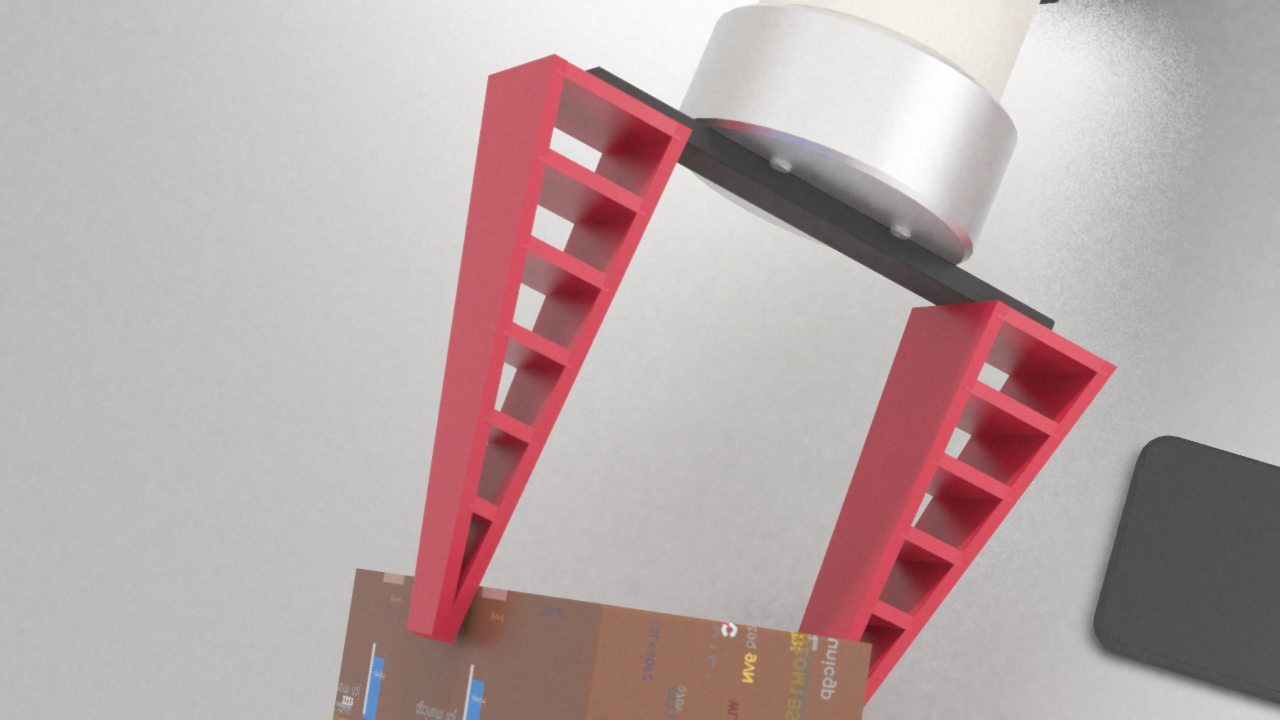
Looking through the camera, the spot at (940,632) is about 84.8 centimetres away.
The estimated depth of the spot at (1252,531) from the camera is 84.9 centimetres.
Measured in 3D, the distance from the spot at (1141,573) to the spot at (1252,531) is 3.7 centimetres.
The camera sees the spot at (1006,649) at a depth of 84.6 centimetres.
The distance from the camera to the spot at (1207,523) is 85.0 centimetres.
